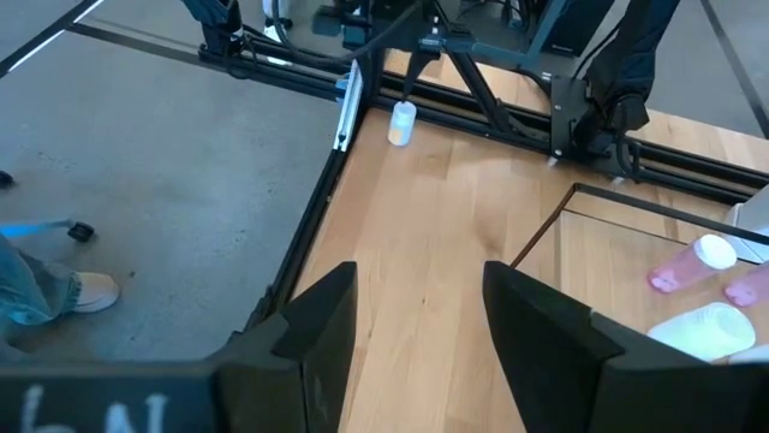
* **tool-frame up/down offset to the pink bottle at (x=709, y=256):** 7.4 cm down
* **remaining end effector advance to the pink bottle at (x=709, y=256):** 16.4 cm
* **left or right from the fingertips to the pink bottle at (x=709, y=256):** right
